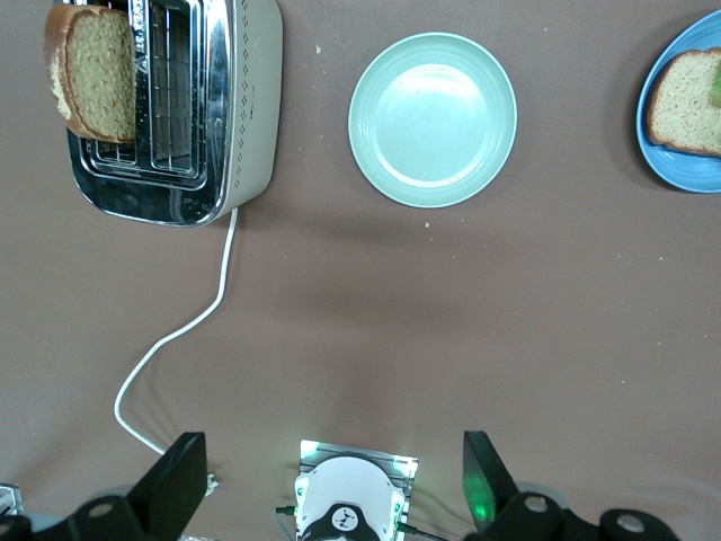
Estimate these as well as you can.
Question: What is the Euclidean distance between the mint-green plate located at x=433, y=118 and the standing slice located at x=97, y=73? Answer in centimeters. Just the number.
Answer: 35.1

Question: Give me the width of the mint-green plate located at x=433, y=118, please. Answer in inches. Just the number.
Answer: 7.9

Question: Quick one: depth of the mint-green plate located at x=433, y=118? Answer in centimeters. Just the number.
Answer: 53.1

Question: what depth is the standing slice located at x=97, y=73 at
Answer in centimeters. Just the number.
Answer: 35.7

